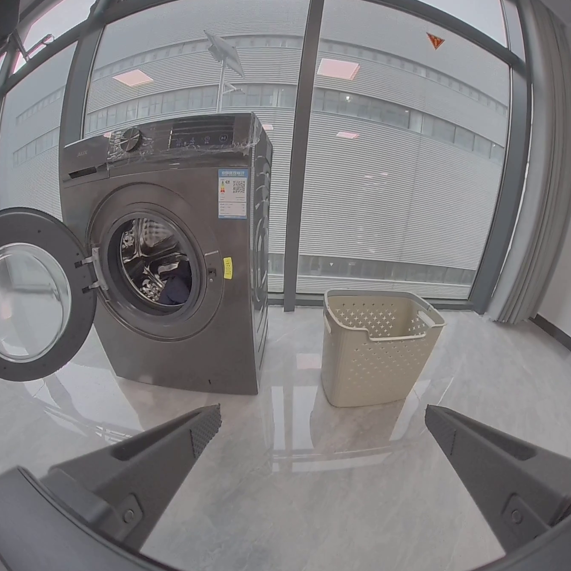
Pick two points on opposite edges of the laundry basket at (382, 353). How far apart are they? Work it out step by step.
Real size ≈ 42.0 cm
Edges: (381, 404), (385, 291)
Size in pixels = √((385 - 381)² + (404 - 291)²) = 113 px
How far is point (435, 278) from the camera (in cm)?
151.2
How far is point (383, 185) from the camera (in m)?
1.170
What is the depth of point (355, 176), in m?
1.133
